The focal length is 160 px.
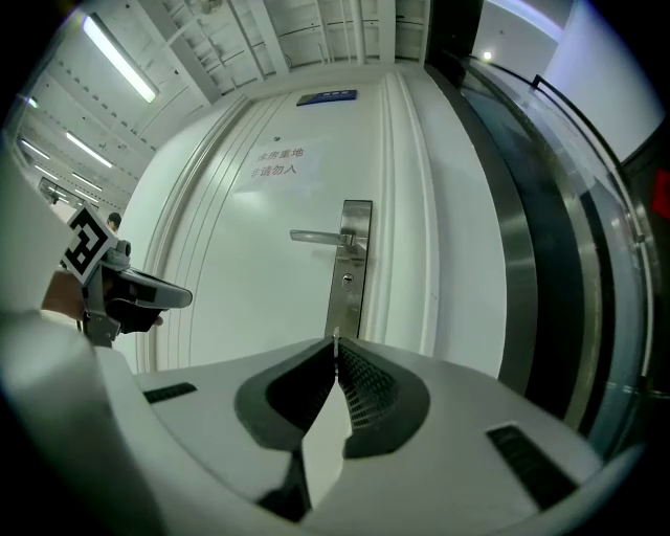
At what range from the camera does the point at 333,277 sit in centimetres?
34.7

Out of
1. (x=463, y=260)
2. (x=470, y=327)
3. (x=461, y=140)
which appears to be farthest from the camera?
(x=461, y=140)

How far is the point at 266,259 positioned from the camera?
390mm

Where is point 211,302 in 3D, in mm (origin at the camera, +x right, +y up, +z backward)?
(-365, -112, -387)

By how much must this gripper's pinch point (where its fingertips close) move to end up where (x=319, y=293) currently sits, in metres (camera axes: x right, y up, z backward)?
(-0.031, -0.013, -0.241)

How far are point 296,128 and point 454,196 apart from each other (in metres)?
0.632

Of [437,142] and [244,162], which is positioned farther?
[244,162]

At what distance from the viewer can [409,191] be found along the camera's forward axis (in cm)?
32.4

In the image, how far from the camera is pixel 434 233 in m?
0.285

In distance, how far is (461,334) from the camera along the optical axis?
25.1cm

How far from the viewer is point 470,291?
268 millimetres

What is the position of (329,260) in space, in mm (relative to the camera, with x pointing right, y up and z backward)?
(-18, 8, -363)

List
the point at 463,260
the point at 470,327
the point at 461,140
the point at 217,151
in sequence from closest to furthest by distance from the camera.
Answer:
the point at 470,327, the point at 463,260, the point at 461,140, the point at 217,151

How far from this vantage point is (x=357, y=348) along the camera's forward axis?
90mm

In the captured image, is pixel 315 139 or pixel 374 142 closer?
pixel 374 142

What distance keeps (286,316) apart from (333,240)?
0.672ft

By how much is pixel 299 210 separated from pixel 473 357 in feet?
1.750

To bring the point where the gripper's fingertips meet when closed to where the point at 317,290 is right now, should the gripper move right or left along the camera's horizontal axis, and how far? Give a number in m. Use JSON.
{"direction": "left", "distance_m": 0.036}

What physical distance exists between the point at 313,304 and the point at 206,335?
1.156 ft

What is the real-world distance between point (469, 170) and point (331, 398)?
68.3 centimetres

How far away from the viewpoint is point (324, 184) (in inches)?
16.53

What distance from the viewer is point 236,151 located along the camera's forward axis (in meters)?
0.558

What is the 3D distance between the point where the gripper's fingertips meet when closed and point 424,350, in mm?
231

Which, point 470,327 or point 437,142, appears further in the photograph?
point 437,142

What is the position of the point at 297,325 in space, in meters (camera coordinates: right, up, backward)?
(-0.088, -0.138, -0.337)

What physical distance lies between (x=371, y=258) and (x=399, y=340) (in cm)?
17.7

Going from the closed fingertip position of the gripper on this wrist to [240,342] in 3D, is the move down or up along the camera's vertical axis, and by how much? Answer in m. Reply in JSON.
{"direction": "down", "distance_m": 0.150}
